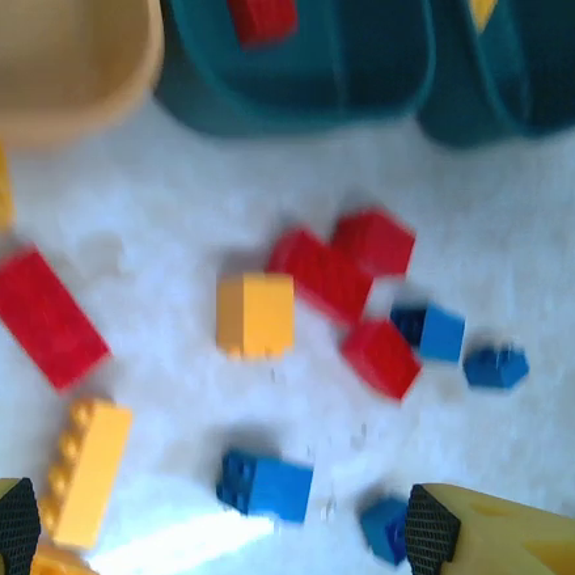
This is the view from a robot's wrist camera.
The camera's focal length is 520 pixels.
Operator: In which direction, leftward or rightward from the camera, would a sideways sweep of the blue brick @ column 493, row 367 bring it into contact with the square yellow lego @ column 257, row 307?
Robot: Leftward.
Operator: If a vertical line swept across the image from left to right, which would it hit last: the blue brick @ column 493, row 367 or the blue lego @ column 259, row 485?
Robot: The blue brick.
